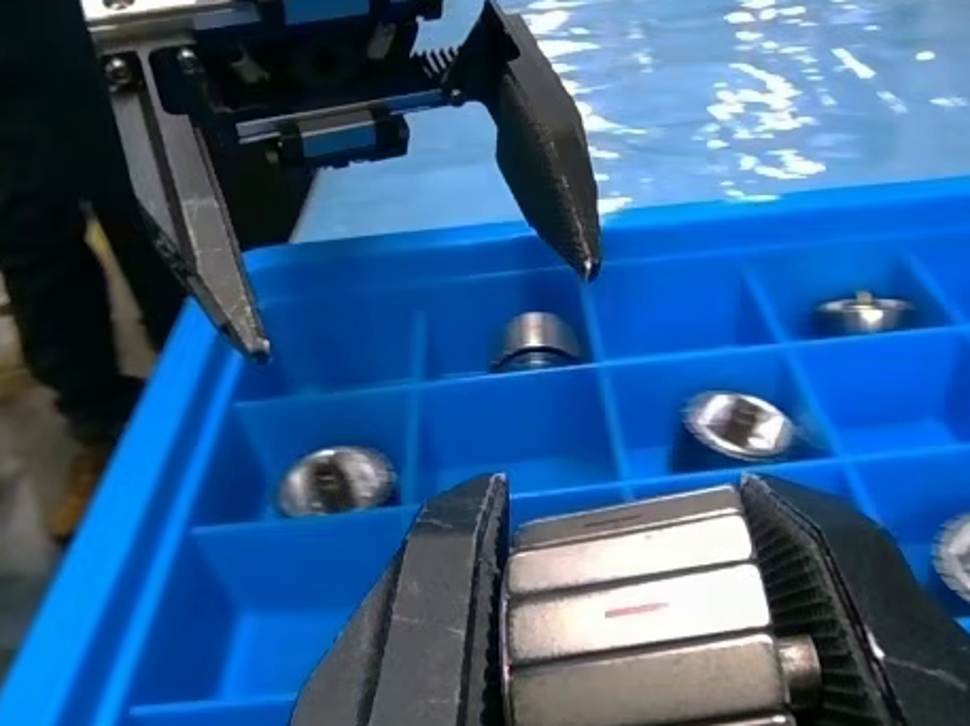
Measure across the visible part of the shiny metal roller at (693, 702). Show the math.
Real size ≈ 2.7 cm
Edges: (510, 716), (817, 693)
Size in the image = √((817 - 510)² + (716 - 693)²) = 308 px
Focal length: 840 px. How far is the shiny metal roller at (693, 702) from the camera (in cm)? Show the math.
Distance from the camera = focal length × real size / size in the image = 840 × 2.7 / 308 = 7.4 cm
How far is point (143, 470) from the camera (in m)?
0.200
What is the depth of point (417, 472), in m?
0.229
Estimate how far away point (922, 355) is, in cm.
23.7
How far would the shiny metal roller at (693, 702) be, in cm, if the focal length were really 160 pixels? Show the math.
Distance from the camera = focal length × real size / size in the image = 160 × 2.7 / 308 = 1.4 cm
